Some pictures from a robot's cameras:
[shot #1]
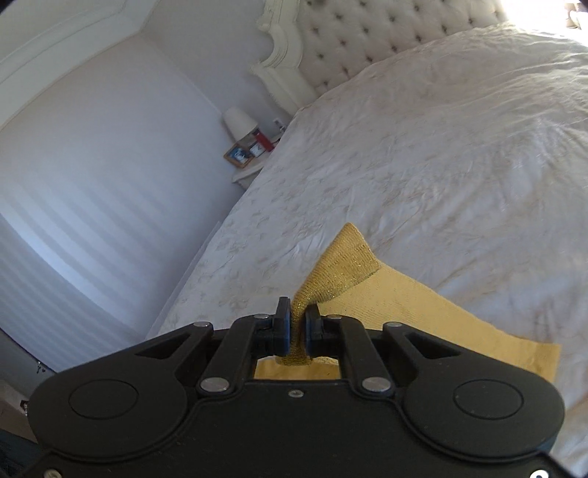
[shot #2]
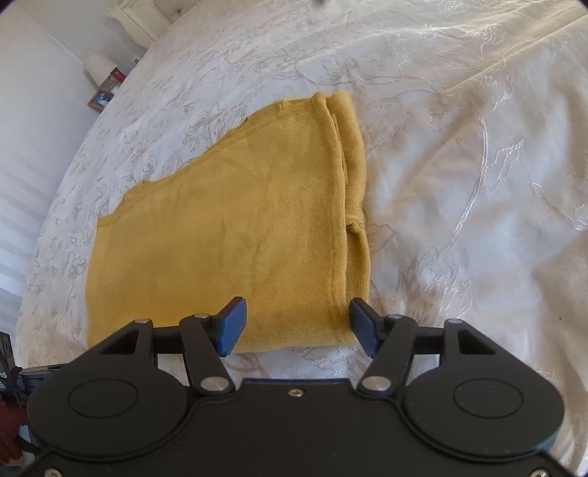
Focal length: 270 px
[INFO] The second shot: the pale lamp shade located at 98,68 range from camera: 48 inches
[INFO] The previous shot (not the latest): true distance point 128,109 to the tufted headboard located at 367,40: 59 inches
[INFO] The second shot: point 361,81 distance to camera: 10 inches
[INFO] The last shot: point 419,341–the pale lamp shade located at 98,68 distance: 85 inches
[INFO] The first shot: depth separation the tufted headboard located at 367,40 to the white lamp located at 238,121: 25 inches
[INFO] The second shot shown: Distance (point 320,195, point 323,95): 5 inches
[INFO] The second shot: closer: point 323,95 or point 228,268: point 228,268
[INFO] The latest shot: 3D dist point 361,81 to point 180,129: 11 inches
